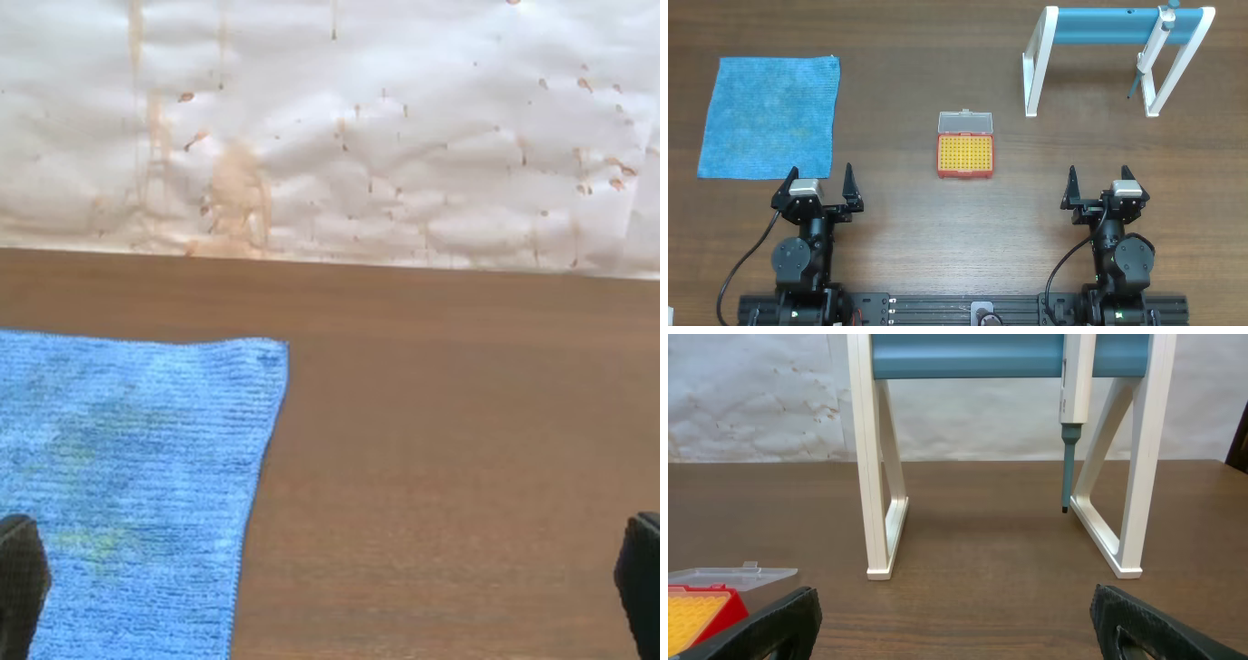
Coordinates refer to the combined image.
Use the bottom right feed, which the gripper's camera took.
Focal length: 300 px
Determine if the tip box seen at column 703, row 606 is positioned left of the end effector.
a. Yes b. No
a
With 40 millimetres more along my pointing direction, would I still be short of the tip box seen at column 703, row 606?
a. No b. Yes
b
